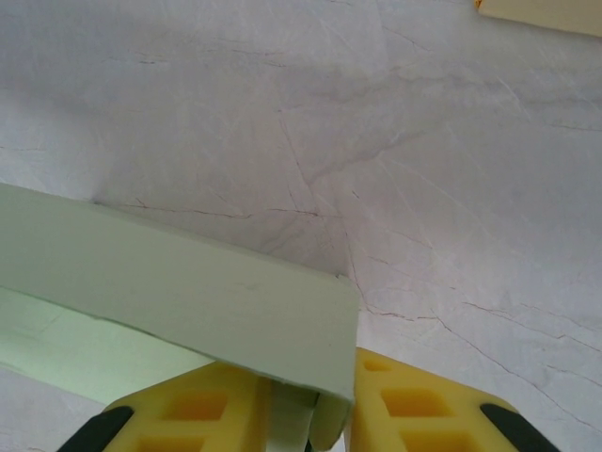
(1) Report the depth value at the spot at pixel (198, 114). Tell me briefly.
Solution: In camera coordinates, the spot at pixel (198, 114) has a depth of 8.0 inches.
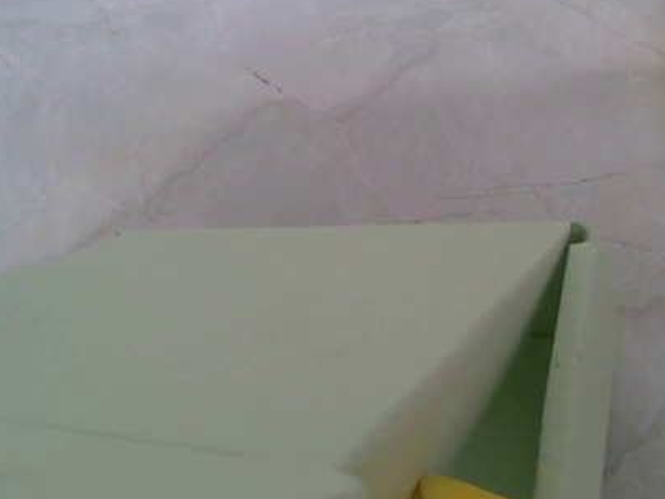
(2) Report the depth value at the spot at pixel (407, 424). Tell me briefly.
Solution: In camera coordinates, the spot at pixel (407, 424) has a depth of 3.2 inches.
